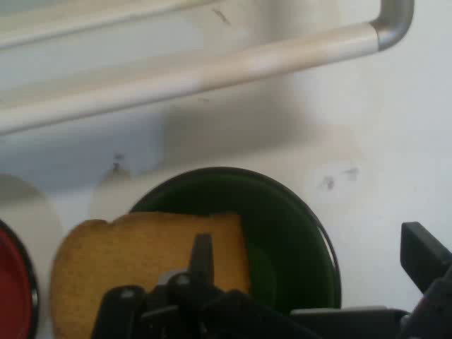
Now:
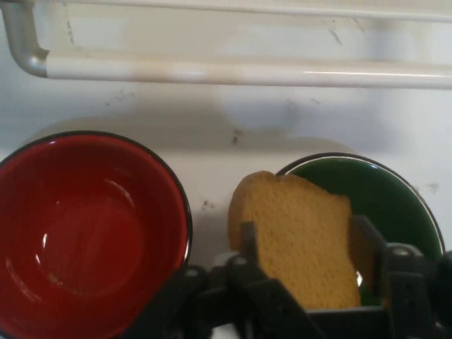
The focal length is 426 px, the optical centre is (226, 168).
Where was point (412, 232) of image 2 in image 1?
[304, 246]
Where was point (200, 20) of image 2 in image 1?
[67, 36]
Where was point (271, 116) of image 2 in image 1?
[155, 130]
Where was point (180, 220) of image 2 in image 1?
[21, 288]
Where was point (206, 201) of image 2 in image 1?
hidden
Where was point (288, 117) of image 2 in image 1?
[174, 126]
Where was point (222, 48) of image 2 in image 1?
[94, 62]
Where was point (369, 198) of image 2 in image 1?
[256, 210]
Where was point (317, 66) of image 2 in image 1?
[122, 85]
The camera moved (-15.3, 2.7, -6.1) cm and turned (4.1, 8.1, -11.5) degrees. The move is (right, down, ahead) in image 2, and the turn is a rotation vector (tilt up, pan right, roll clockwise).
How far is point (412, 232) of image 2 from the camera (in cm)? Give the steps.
Match in image 1: (304, 246)
Lens distortion: small
With the camera's turn undone = (304, 246) rotated by (-4.1, -8.1, 11.5) degrees = (224, 285)
Shift in x = 224 - 412 = -188 px
Pixels from centre = 224 - 226 = -2 px
Depth = (focal length × move right - pixels from centre × move ahead) / shift = (426 × (-15.3) - (-2) × (-6.1)) / (-188) = (-6517.8 - 12.2) / (-188) = -6530 / (-188) = 34.7 cm
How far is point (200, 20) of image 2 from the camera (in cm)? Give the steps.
Match in image 1: (67, 36)
Lens distortion: small
With the camera's turn undone = (67, 36) rotated by (-4.1, -8.1, 11.5) degrees = (28, 26)
Shift in x = 28 - 200 = -172 px
Pixels from centre = 28 - 226 = -198 px
Depth = (focal length × move right - pixels from centre × move ahead) / shift = (426 × (-15.3) - (-198) × (-6.1)) / (-172) = (-6517.8 - 1207.8) / (-172) = -7725.6 / (-172) = 44.9 cm
